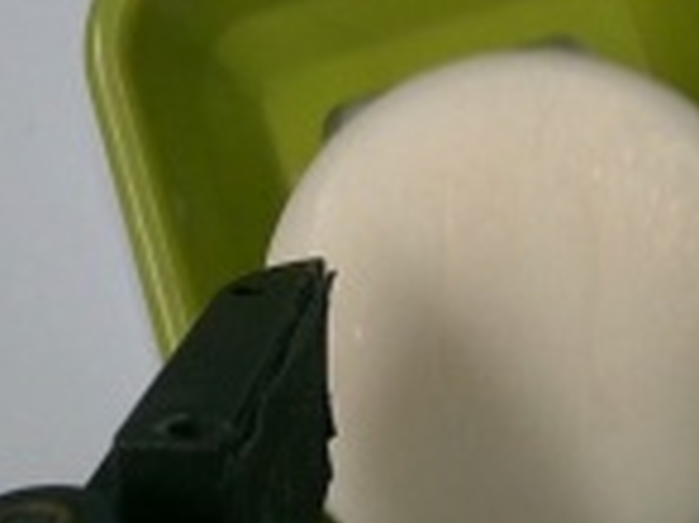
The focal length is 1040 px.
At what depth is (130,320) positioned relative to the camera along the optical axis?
6.80 inches

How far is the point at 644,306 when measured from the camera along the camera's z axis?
0.114 meters

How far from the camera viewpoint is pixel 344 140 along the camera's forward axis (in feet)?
0.393

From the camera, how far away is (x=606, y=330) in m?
0.114

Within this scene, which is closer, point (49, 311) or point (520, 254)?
point (520, 254)

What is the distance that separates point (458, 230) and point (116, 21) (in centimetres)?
5.5

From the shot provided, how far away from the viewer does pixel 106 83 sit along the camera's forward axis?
0.139 meters

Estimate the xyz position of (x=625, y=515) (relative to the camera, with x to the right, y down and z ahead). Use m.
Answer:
(0.031, 0.028, 0.112)

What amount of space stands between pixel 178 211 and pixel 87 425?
0.165 ft

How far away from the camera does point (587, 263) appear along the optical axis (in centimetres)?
11.5

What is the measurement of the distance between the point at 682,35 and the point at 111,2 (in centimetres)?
8.0

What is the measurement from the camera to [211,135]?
15.1cm

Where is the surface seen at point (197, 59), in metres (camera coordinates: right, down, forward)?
(-0.021, -0.029, 0.151)

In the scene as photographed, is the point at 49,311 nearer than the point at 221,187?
No

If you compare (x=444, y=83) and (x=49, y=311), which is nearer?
(x=444, y=83)

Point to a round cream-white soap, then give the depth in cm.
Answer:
(539, 320), 11.5 cm

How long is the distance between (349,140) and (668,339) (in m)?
0.043

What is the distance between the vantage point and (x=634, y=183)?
11.5cm
